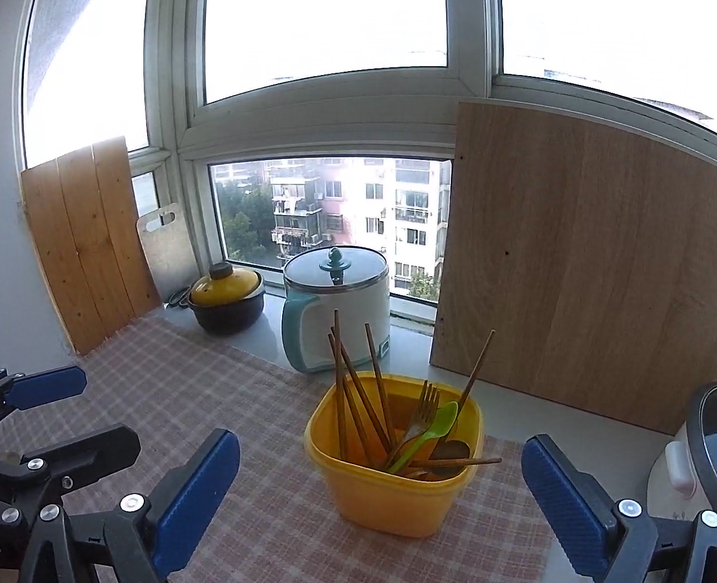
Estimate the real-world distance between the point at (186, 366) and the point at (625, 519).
Estimated: 64.6 centimeters.
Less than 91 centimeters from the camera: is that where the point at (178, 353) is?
yes
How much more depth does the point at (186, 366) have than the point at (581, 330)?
The point at (186, 366) sits 15.9 centimeters further back.
